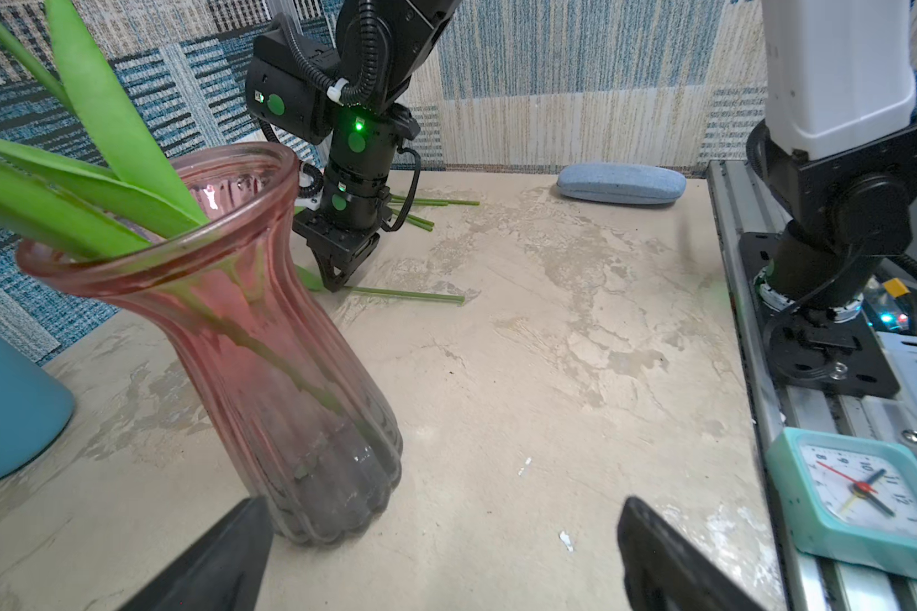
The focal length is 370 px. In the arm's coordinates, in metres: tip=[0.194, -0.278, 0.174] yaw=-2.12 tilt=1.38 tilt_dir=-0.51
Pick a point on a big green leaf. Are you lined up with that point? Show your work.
Big green leaf: pixel (5, 196)
Spot straight below the gripper: below the picture
Gap right in the picture ≈ -0.092 m
Gap up in the picture ≈ 0.043 m
Picture right, in the arm's axes = (cos(yaw), sin(yaw)) = (cos(-2.12), sin(-2.12)) = (-0.522, -0.853)
Picture up, in the arm's axes = (-sin(yaw), cos(yaw)) = (0.853, -0.522)
Move = gap right × picture right + gap up × picture up = -0.092 × (-0.522, -0.853) + 0.043 × (0.853, -0.522) = (0.085, 0.056) m
Goal = tip + move = (0.194, -0.278) + (0.085, 0.056) = (0.279, -0.222) m
Length of the move = √(0.085² + 0.056²) = 0.102 m
Lined up (within 0.02 m)? 0.102 ≥ 0.02, so no
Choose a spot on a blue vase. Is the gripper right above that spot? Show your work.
Blue vase: pixel (2, 407)
Spot straight below the gripper: below the picture
Gap right in the picture ≈ -0.391 m
Gap up in the picture ≈ 0.158 m
Picture right, in the arm's axes = (cos(yaw), sin(yaw)) = (cos(-2.12), sin(-2.12)) = (-0.522, -0.853)
Picture up, in the arm's axes = (-sin(yaw), cos(yaw)) = (0.853, -0.522)
Move = gap right × picture right + gap up × picture up = -0.391 × (-0.522, -0.853) + 0.158 × (0.853, -0.522) = (0.339, 0.251) m
Goal = tip + move = (0.194, -0.278) + (0.339, 0.251) = (0.533, -0.027) m
Length of the move = √(0.339² + 0.251²) = 0.422 m
Lined up (within 0.02 m)? 0.422 ≥ 0.02, so no
